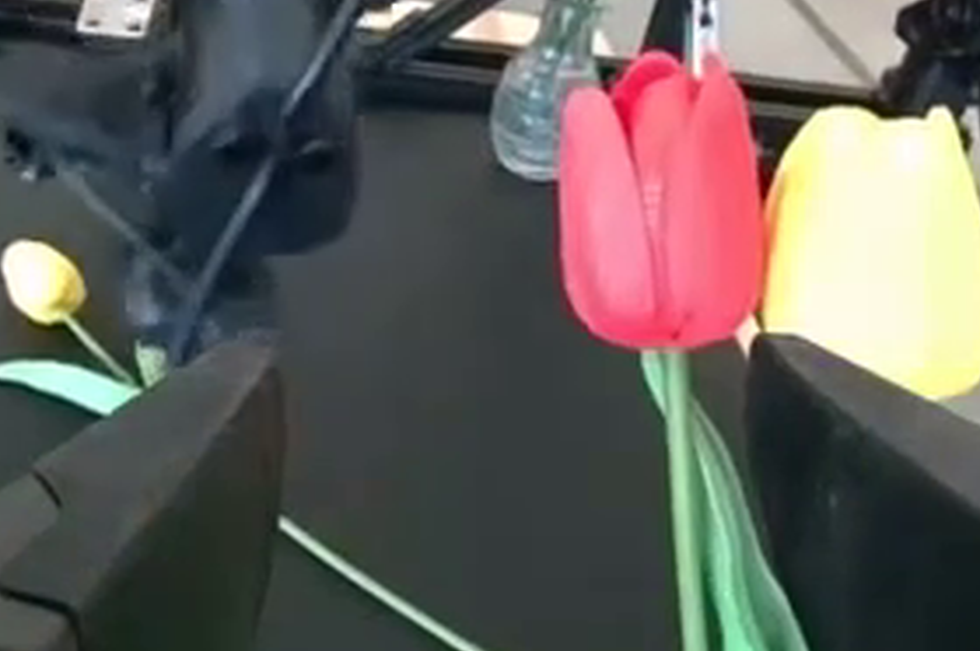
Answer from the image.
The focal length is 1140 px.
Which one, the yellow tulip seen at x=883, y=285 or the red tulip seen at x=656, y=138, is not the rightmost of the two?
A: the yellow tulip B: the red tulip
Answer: B: the red tulip
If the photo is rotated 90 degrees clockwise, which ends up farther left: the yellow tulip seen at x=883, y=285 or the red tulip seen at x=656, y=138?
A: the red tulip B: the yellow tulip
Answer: B: the yellow tulip
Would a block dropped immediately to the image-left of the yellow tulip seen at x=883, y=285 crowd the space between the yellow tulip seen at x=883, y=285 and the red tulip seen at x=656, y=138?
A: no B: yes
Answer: B: yes
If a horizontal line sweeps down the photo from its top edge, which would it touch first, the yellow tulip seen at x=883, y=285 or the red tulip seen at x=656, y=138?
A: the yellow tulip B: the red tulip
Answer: B: the red tulip
